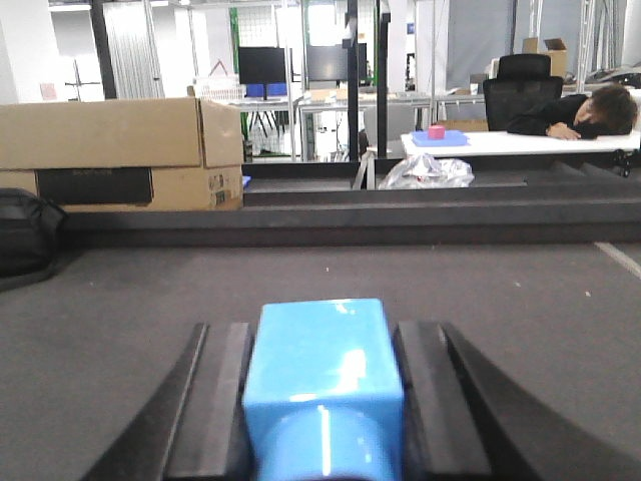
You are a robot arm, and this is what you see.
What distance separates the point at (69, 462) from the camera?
491 millimetres

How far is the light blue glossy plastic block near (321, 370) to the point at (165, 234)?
1022 millimetres

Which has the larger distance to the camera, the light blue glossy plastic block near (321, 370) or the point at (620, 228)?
the point at (620, 228)

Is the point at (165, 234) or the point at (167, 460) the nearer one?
the point at (167, 460)

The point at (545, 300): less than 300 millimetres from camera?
no

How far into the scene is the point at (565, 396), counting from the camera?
544 millimetres

